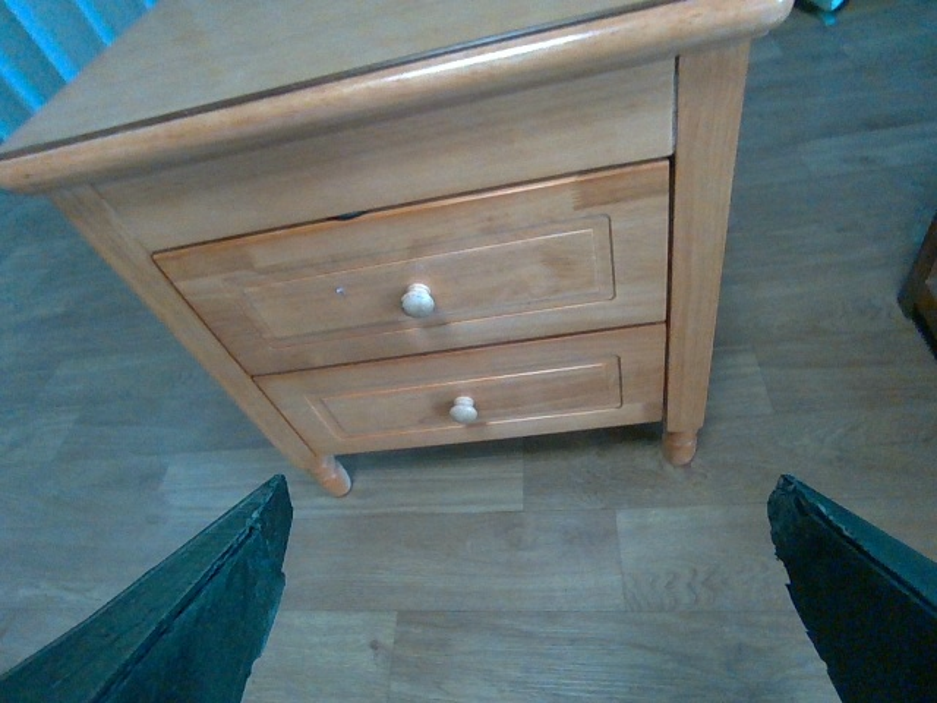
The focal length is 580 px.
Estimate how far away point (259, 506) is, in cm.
8.8
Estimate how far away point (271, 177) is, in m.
0.373
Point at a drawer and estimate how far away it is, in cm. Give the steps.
Position in the image: (600, 380)
Edges: (288, 421), (661, 372)
Span in the image = √((661 − 288)² + (421 − 372)²) = 376 px
Real span ≈ 36.1 cm
Depth = focal length × real span ÷ span in the image = 580 × 36.1 ÷ 376 = 55.7 cm
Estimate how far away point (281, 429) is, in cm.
59.6
